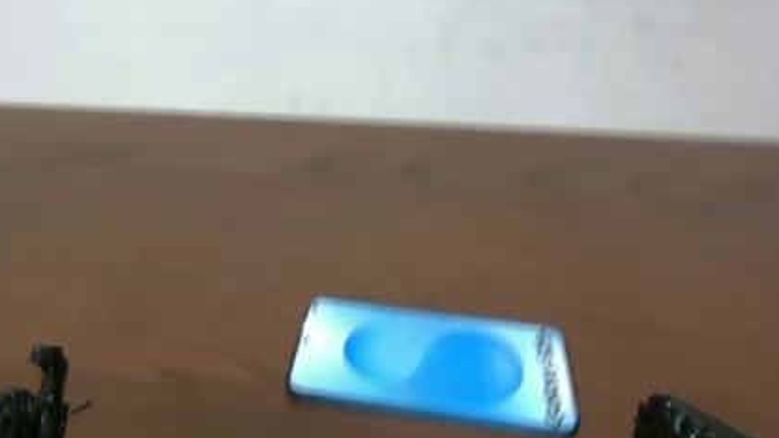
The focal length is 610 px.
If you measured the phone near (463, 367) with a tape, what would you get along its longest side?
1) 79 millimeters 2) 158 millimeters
2)
